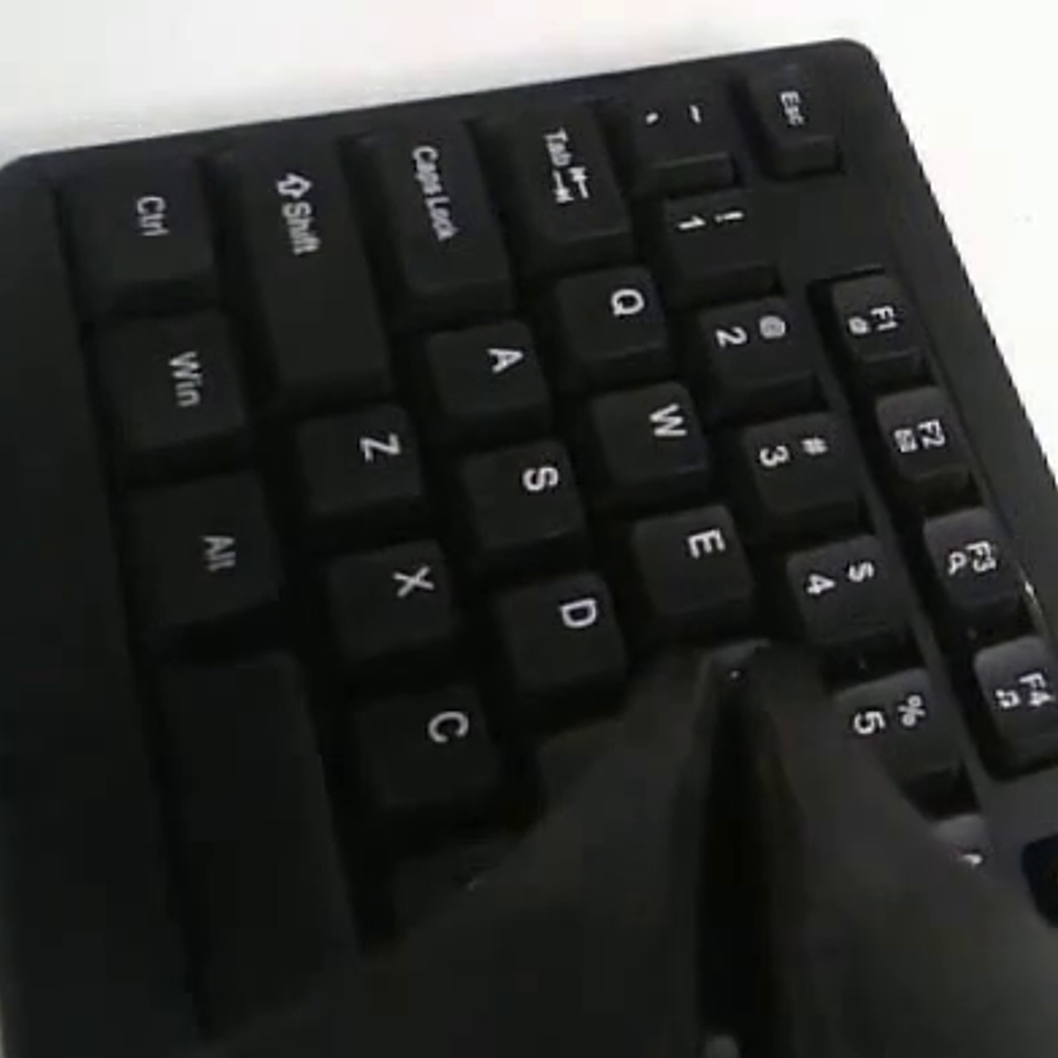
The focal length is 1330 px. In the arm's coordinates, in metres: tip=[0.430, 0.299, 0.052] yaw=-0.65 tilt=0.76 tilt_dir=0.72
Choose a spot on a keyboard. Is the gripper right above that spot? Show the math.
Keyboard: pixel (382, 420)
Where the gripper would land: (621, 865)
Gap right in the image ≈ -0.037 m
Gap up in the image ≈ 0.054 m
Image right, in the arm's axes = (cos(yaw), sin(yaw)) = (cos(-0.65), sin(-0.65)) = (0.796, -0.605)
Image up, in the arm's axes = (-sin(yaw), cos(yaw)) = (0.605, 0.796)
Move = gap right × image right + gap up × image up = -0.037 × (0.796, -0.605) + 0.054 × (0.605, 0.796) = (0.003, 0.065) m
Target = tip + move = (0.430, 0.299) + (0.003, 0.065) = (0.433, 0.364) m
Length of the move = √(0.003² + 0.065²) = 0.065 m
Lined up (within 0.02 m)? 0.065 ≥ 0.02, so no
